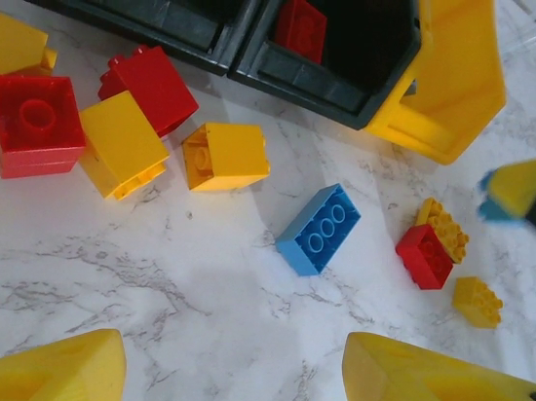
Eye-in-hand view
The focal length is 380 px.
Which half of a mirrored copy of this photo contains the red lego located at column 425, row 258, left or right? Left.
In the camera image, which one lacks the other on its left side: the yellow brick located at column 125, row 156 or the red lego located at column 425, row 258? The yellow brick.
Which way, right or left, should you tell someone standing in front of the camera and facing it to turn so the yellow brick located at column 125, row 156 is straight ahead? Right.
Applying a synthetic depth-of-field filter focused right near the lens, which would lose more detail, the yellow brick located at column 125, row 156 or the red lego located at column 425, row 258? The red lego.
